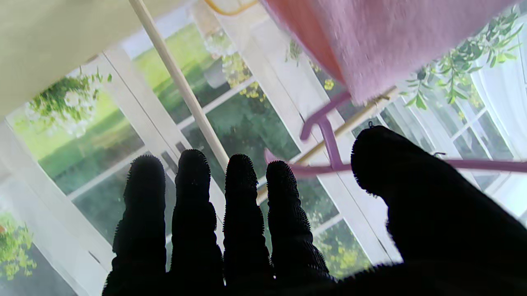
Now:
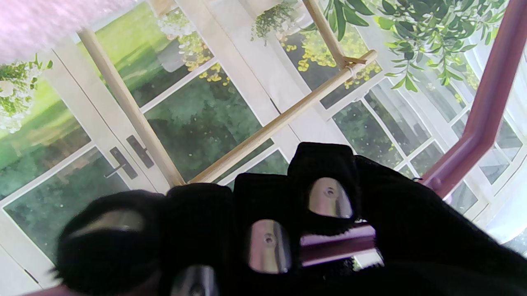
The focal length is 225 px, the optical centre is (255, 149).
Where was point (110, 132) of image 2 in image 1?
[161, 138]
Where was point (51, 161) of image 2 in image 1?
[110, 162]
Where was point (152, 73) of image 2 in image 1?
[198, 89]
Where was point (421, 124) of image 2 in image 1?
[427, 138]
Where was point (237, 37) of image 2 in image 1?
[273, 58]
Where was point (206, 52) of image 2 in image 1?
[246, 71]
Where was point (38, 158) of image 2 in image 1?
[99, 159]
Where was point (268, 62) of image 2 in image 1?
[299, 81]
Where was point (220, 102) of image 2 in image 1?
[256, 116]
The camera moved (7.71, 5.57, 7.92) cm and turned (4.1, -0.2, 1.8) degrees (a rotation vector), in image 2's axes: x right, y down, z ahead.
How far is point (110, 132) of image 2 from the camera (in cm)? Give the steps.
Match in image 1: (161, 138)
Lens distortion: small
Without the rotation = (161, 138) rotated by (-4.1, 0.2, -1.8) degrees = (162, 157)
Shift in x = 162 - 110 = 52 px
Pixels from centre = 162 - 255 = -93 px
Depth = (focal length · move right - pixels from centre · move ahead) / shift = (225 · 7.71 - (-93) · 7.92) / 52 = (1734.75 - (-736.56)) / 52 = 2471.31 / 52 = 47.5 cm
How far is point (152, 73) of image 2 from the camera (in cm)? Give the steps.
Match in image 1: (198, 89)
Lens distortion: small
Without the rotation = (198, 89) rotated by (-4.1, 0.2, -1.8) degrees = (198, 108)
Shift in x = 198 - 152 = 46 px
Pixels from centre = 198 - 255 = -57 px
Depth = (focal length · move right - pixels from centre · move ahead) / shift = (225 · 7.71 - (-57) · 7.92) / 46 = (1734.75 - (-451.44)) / 46 = 2186.19 / 46 = 47.5 cm
